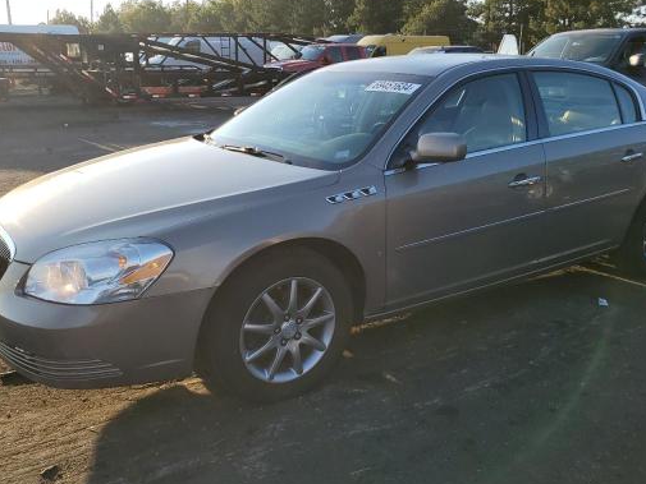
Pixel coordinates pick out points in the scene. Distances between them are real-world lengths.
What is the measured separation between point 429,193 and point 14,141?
1122 centimetres

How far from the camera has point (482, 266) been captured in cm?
384

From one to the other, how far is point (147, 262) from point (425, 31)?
153ft

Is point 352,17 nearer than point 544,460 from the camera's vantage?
No

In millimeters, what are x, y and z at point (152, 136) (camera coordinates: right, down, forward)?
(-3289, -2055, 13125)

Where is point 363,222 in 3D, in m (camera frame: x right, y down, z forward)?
(0.20, -0.09, 3.30)

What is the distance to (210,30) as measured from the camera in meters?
71.4

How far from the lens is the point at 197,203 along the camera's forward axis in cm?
302

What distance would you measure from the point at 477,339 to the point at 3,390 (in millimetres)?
2591

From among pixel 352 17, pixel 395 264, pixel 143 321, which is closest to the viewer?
pixel 143 321

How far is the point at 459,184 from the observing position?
3.61m

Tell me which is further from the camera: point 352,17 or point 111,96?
point 352,17

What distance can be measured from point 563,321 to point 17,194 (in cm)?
328

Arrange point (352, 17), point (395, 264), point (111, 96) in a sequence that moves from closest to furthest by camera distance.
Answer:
1. point (395, 264)
2. point (111, 96)
3. point (352, 17)

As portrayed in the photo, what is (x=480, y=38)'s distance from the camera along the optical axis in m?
40.8

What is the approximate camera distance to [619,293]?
184 inches

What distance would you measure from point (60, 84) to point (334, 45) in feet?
26.6

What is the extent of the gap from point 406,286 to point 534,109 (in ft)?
4.66

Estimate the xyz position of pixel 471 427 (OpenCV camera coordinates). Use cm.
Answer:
(68, 85, 304)

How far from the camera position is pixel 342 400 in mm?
3290

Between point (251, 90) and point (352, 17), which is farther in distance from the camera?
point (352, 17)

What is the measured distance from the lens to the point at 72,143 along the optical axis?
12215mm

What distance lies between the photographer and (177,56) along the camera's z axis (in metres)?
18.5
